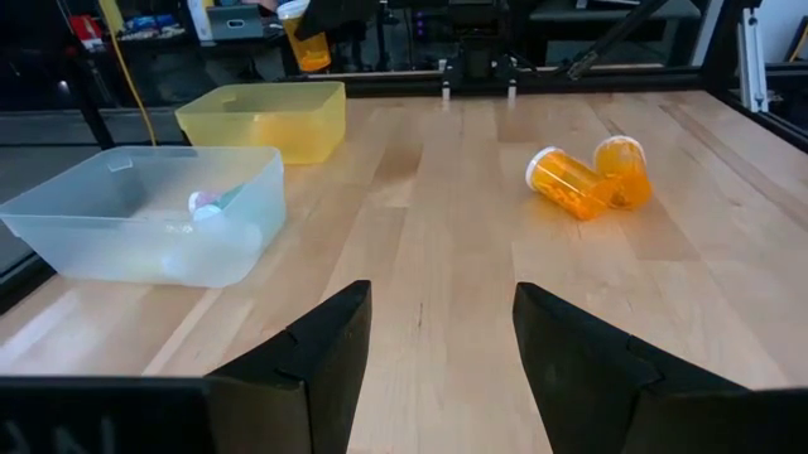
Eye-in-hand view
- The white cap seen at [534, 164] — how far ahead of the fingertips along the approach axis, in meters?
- About 0.291 meters along the axis.
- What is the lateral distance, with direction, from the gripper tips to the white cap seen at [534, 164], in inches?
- Maybe 4.3 inches to the right.
